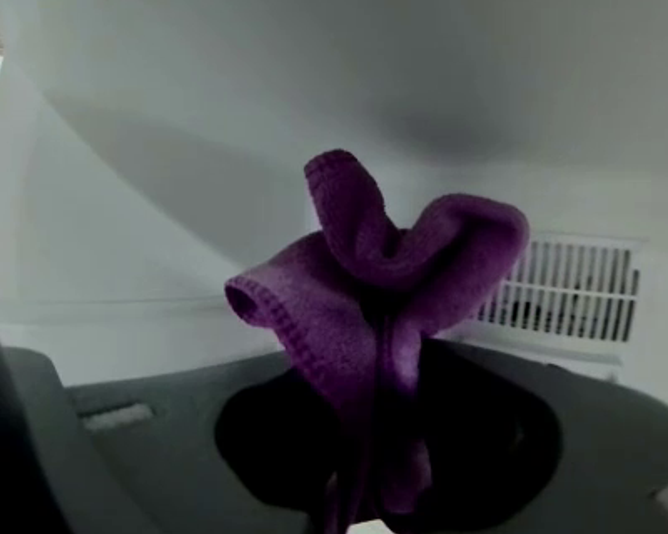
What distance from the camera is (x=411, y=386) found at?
0.092 m

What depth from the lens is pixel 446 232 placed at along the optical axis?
0.086m

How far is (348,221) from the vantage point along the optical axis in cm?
8.8

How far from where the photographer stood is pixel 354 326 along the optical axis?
8.8 centimetres

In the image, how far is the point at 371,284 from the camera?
9.4 centimetres

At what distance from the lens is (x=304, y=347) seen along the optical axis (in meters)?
0.078

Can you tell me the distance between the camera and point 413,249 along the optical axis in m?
0.090

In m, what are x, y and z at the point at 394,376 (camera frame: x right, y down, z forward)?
(0.022, 0.043, 0.094)

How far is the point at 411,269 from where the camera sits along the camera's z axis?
0.091 meters

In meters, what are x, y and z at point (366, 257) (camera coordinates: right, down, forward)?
(0.012, -0.003, 0.090)

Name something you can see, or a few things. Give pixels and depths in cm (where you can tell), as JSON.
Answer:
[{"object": "purple cloth", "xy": [374, 281], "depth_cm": 9.3}, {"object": "vent grille", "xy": [571, 287]}]
